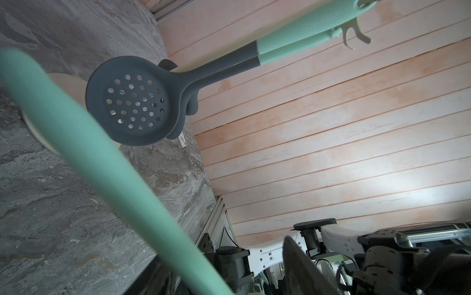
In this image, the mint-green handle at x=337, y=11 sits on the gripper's right.
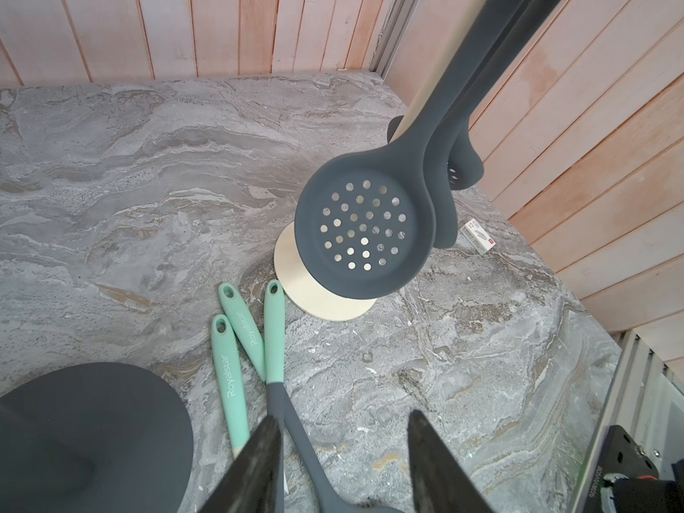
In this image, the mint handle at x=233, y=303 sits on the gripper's left.
